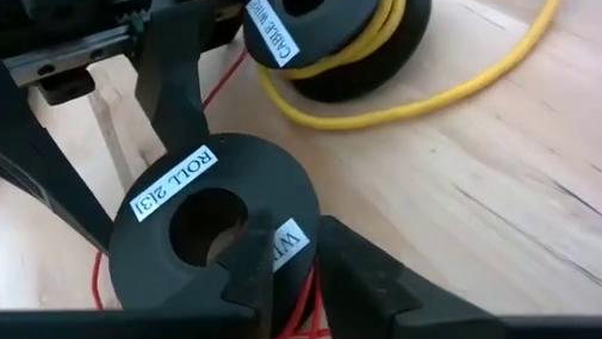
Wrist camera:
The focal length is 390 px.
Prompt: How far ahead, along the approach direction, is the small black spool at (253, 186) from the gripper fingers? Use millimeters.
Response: 12

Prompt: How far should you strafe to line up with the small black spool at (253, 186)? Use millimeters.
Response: 12 left

